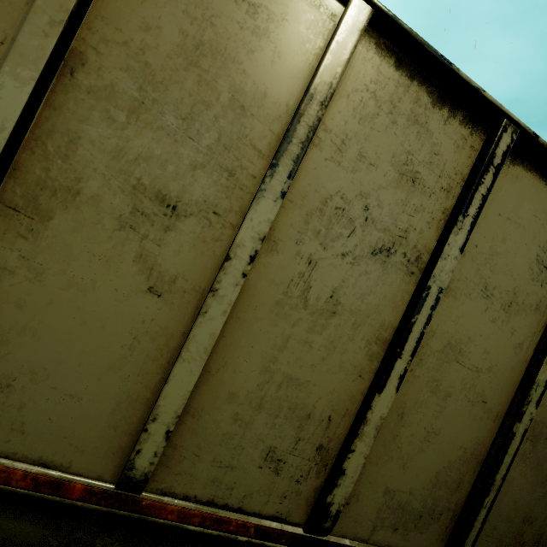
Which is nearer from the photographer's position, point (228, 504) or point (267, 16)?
point (267, 16)

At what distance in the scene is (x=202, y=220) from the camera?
141cm

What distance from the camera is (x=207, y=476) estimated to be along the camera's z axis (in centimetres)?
154

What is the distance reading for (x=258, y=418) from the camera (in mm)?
1577

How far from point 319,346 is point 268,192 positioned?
0.92 meters

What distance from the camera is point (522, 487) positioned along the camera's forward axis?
6.91 feet

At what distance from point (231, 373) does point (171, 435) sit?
45cm

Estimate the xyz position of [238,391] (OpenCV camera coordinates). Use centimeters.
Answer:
(-19, 66, 154)

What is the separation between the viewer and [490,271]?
1853 mm

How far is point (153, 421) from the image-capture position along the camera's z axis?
137 centimetres

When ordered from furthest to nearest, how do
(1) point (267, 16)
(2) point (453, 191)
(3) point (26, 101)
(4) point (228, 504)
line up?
(2) point (453, 191), (4) point (228, 504), (1) point (267, 16), (3) point (26, 101)

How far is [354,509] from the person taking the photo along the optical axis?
178 centimetres

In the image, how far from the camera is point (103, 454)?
55.4 inches

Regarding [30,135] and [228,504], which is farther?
[228,504]

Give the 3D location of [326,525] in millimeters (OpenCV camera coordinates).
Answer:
(318, 1522, 1653)

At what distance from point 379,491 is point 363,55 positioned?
2683 millimetres

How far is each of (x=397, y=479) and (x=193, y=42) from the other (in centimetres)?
283

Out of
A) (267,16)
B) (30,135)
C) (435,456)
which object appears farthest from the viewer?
(435,456)

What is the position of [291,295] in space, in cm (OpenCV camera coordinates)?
(10, 12, 156)

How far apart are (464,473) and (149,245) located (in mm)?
2603

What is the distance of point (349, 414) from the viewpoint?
171cm

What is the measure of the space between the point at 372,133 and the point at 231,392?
1678 mm

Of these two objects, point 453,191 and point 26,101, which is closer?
point 26,101
